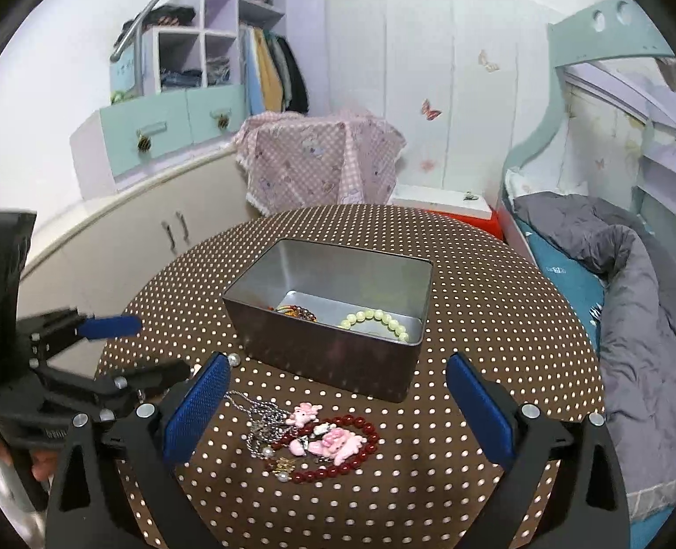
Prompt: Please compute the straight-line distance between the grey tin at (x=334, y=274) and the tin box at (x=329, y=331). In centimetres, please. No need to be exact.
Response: About 10 centimetres.

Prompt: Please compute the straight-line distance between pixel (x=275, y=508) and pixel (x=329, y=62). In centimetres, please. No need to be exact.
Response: About 184 centimetres.

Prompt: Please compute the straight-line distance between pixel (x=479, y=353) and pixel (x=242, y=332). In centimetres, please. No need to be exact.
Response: About 20 centimetres.

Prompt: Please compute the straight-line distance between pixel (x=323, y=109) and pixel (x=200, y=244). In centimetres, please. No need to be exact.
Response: About 139 centimetres.

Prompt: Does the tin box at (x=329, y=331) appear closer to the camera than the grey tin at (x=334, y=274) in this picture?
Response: Yes.

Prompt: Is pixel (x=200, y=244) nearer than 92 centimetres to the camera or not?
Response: Yes.

